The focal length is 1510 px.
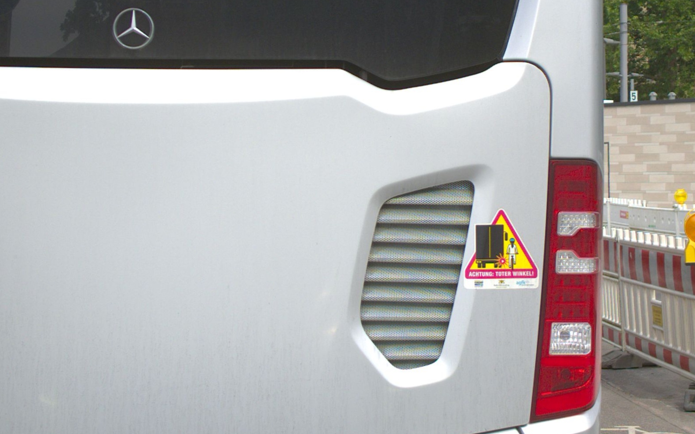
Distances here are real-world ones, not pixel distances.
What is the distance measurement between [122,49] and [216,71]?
24 centimetres

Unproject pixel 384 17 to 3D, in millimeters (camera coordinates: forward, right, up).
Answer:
(3804, 92, 500)

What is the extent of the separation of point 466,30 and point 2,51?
1177 mm

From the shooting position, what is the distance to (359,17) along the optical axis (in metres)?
3.80

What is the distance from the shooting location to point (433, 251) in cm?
391

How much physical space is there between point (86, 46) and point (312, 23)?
1.88 feet

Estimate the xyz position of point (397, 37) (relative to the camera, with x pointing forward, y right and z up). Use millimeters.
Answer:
(3883, 130, 459)

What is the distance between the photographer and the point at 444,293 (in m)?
3.93

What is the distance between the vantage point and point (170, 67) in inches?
150

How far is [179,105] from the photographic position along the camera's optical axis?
149 inches

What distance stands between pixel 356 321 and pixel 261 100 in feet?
1.97

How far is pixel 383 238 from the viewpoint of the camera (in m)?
3.84

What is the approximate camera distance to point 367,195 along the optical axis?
410 centimetres

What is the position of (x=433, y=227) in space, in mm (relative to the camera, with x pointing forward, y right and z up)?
(3892, 221, -26)

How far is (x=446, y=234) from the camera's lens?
3.90m

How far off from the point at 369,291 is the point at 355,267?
78mm

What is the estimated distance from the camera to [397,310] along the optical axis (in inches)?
152

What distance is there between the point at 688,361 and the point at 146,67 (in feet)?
25.2
